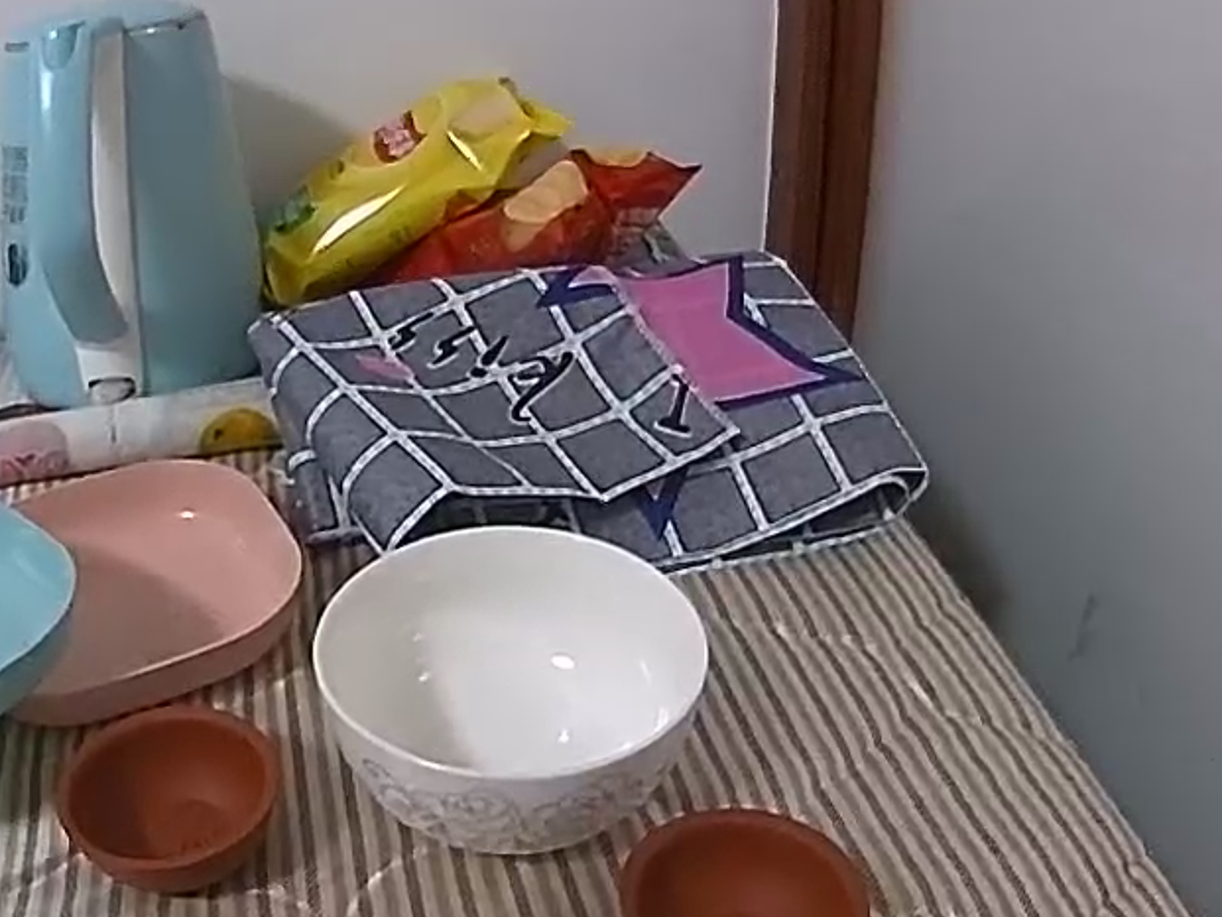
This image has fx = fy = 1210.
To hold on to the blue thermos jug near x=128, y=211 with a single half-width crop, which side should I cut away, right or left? right
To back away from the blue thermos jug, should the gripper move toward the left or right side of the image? right
